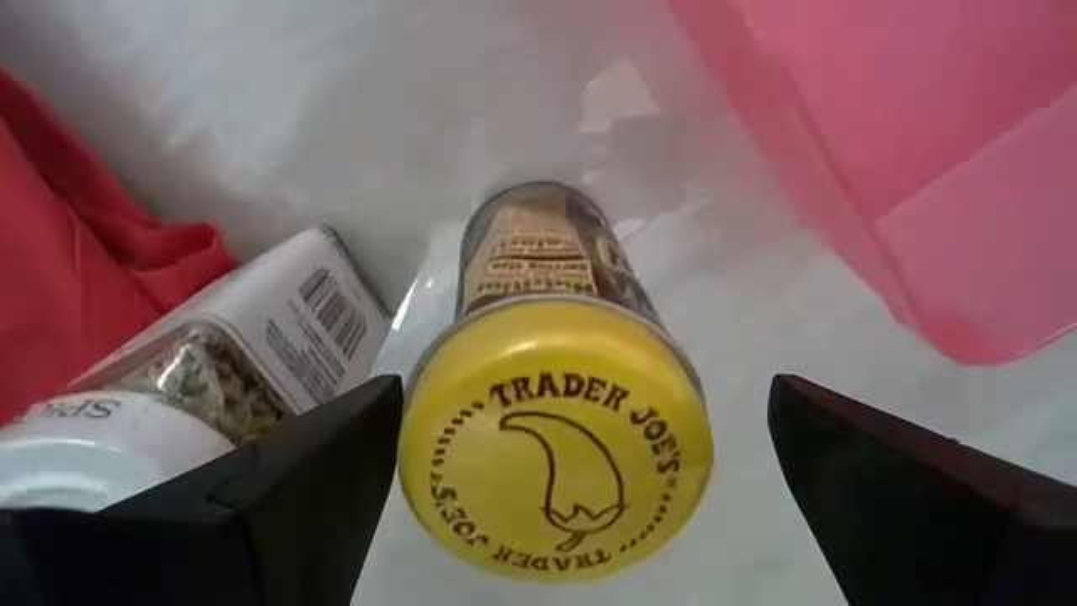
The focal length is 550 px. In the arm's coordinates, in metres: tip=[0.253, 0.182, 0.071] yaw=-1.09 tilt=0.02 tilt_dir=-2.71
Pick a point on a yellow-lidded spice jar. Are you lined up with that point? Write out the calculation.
Yellow-lidded spice jar: at (556, 443)
Going straight down, the gripper lands at: (592, 403)
Error right in the image ≈ -0.008 m
Error up in the image ≈ 0.012 m (as if seen from straight overhead; perspective puts the point's pixel below the landing spot)
Image right, in the arm's axes = (cos(yaw), sin(yaw)) = (cos(-1.09), sin(-1.09)) = (0.462, -0.887)
Image up, in the arm's axes = (-sin(yaw), cos(yaw)) = (0.887, 0.462)
Move = error right × image right + error up × image up = -0.008 × (0.462, -0.887) + 0.012 × (0.887, 0.462) = (0.007, 0.013) m
Goal = tip + move = (0.253, 0.182) + (0.007, 0.013) = (0.260, 0.195) m
Length of the move = √(0.007² + 0.013²) = 0.015 m
Lined up (within 0.02 m)? 0.015 < 0.02, so yes
